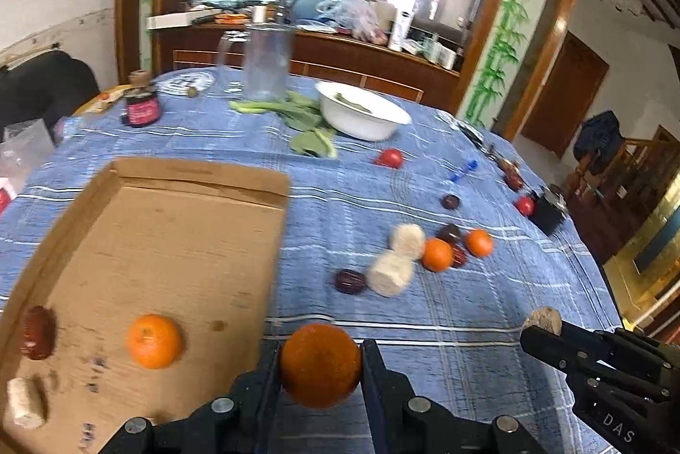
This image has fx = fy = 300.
closest to cam between the orange at column 321, row 367 and the dark reddish fruit at column 350, row 282? Answer in a sentence. Of the orange at column 321, row 367 and the dark reddish fruit at column 350, row 282, the lower depth value goes to the orange.
Estimate the orange at column 321, row 367's real width, not how big it looks in the image. Answer in a sentence. The orange at column 321, row 367 measures 1.2 inches across.
Camera-to-cardboard box at column 177, row 239 range? Answer in a sentence. The cardboard box at column 177, row 239 is at a depth of 9.5 inches.
